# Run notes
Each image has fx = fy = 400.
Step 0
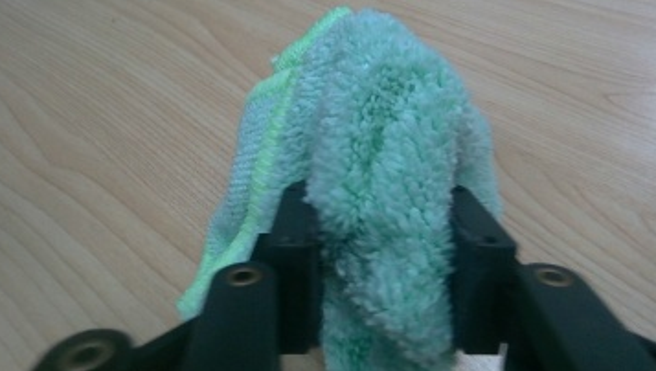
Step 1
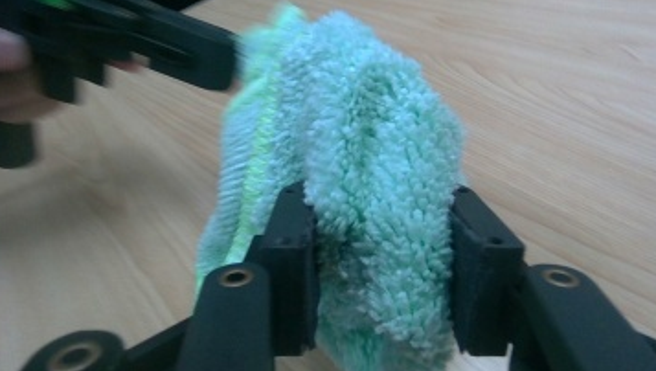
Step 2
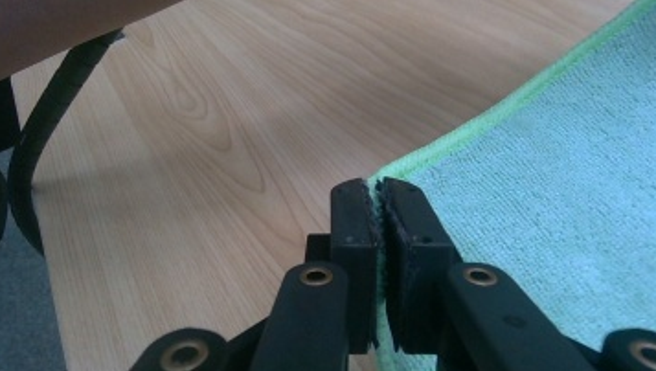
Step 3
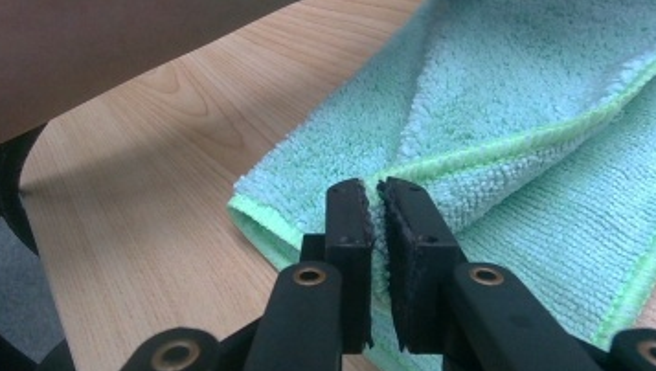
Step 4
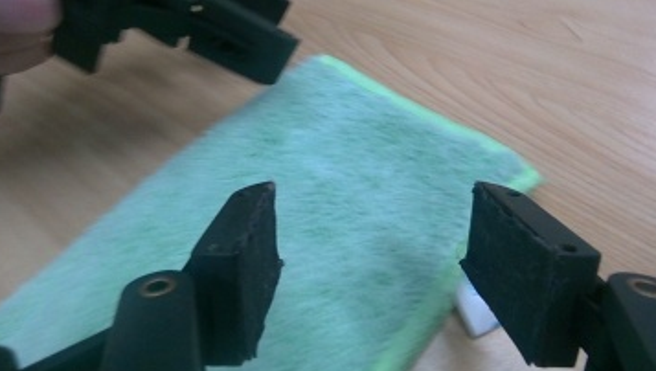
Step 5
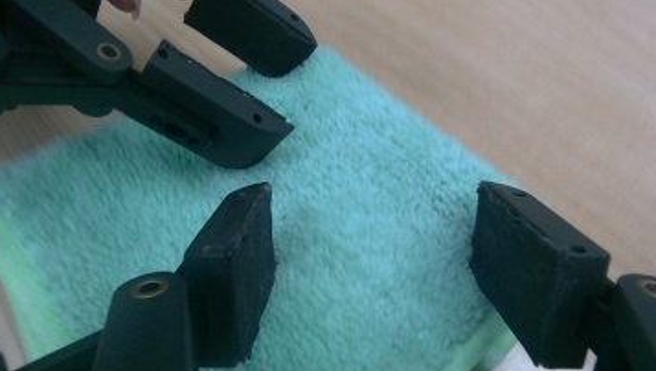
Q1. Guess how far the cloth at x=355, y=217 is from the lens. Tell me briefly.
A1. Somewhere near 97 mm.

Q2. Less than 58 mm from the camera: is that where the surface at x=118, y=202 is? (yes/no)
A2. No.

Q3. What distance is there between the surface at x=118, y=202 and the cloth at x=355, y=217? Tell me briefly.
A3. Straight line: 60 mm.

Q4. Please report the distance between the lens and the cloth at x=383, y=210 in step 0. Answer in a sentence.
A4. Its depth is about 86 mm.

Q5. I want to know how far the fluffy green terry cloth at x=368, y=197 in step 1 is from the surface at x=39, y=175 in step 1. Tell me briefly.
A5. Straight line: 311 mm.

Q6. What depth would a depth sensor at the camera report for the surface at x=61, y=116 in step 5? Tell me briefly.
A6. Maybe 168 mm.

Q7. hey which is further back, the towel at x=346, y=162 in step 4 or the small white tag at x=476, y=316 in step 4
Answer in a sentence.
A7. The towel is the farther one.

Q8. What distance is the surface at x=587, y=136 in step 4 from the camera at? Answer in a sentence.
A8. That's 161 mm.

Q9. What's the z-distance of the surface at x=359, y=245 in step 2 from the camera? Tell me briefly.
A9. Maybe 76 mm.

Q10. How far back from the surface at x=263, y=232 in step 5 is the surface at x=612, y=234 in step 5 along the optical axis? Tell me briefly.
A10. Roughly 34 mm.

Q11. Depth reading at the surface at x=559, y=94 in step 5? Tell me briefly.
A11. Depth: 149 mm.

